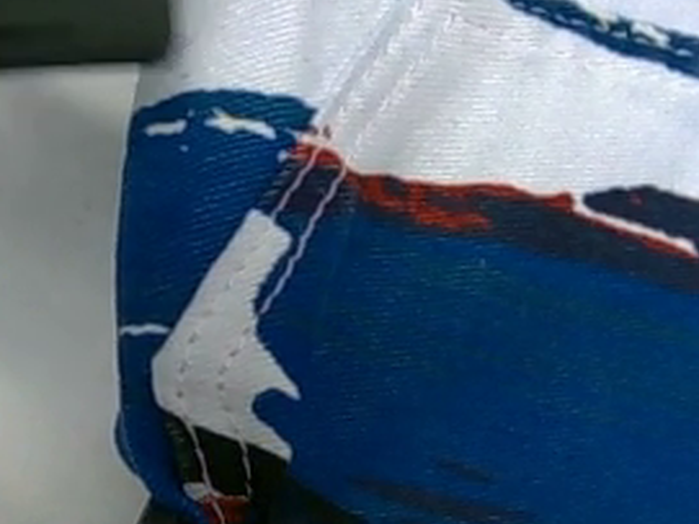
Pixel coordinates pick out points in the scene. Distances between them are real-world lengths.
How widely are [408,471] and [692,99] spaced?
0.297ft

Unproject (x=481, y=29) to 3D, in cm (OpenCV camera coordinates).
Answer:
(2.4, -4.2, 19.6)

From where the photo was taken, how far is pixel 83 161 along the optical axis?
24.7 centimetres

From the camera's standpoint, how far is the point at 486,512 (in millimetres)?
193

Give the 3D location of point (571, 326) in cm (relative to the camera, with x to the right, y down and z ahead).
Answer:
(4.2, 1.3, 20.0)

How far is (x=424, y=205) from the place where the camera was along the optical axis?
7.59 inches

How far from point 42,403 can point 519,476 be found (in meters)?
0.12

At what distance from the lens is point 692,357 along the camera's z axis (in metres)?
0.20

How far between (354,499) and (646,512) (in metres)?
0.06

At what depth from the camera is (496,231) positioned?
198mm

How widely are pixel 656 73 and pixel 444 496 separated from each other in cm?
9.1

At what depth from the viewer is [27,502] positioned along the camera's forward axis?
0.777ft

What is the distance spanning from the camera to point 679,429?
0.661 ft

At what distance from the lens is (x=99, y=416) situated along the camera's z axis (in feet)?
0.78

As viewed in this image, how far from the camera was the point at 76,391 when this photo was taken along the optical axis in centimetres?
24.0

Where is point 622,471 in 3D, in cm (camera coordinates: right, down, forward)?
(5.2, 4.0, 19.8)

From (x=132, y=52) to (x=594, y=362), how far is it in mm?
118

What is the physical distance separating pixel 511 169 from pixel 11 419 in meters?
0.13
